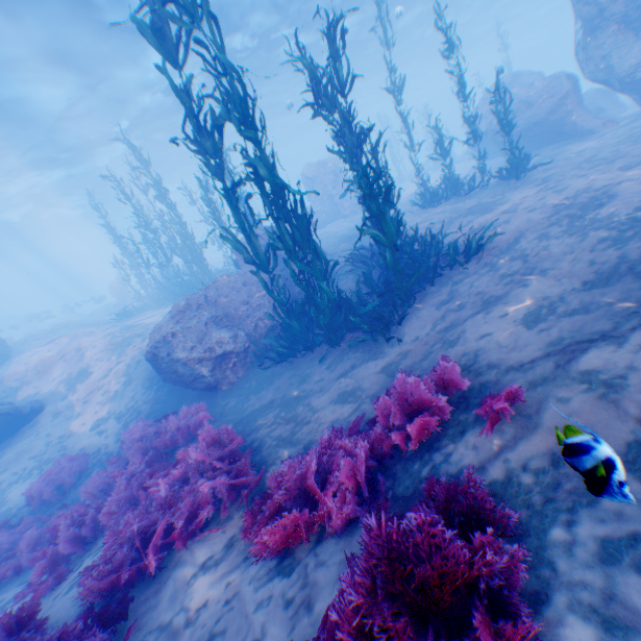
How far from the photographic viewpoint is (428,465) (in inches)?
126

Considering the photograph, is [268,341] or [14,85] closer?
[268,341]

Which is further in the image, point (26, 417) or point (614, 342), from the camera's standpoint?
point (26, 417)

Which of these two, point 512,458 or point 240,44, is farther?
point 240,44

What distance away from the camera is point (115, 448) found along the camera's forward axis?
9.41 meters

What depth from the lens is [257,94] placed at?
3086cm

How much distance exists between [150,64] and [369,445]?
25.3 m

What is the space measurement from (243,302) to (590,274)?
27.6ft

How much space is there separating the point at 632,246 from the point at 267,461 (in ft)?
19.4

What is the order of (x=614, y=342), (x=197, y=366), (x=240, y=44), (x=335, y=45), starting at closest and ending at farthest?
1. (x=614, y=342)
2. (x=335, y=45)
3. (x=197, y=366)
4. (x=240, y=44)

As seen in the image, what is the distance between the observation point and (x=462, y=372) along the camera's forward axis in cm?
418

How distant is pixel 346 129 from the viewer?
298 inches

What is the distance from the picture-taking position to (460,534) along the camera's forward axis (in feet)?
6.88

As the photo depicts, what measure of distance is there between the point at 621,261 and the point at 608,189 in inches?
121

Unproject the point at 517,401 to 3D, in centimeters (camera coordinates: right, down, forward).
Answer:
(189, 78, 318)

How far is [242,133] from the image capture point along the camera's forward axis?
602 centimetres

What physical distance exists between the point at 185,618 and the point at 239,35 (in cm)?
2725

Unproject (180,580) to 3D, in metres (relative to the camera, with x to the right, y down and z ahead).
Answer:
(-1.54, 2.86, 3.72)

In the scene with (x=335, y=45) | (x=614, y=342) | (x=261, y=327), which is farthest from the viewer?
(x=261, y=327)

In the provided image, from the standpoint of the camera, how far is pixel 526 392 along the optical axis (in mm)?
3221

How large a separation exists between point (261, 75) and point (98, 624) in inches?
1316

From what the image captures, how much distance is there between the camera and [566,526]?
6.53 ft

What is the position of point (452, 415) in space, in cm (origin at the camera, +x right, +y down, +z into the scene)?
(144, 103, 361)
